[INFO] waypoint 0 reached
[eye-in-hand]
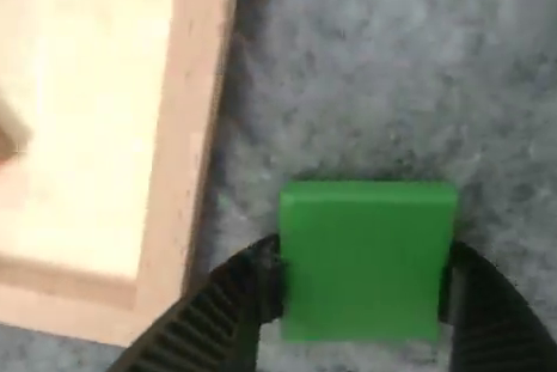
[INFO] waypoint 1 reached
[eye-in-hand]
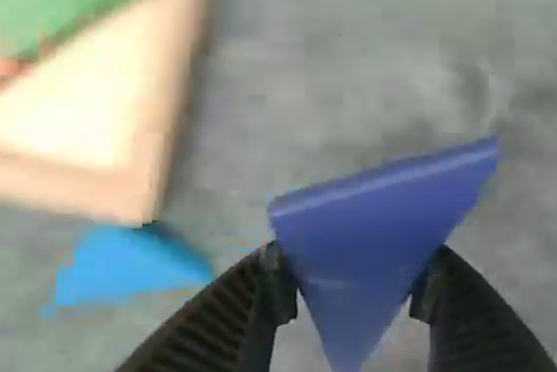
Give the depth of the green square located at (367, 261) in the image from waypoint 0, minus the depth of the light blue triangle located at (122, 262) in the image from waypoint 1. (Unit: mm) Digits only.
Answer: -47
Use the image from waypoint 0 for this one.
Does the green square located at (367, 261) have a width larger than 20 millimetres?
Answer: Yes
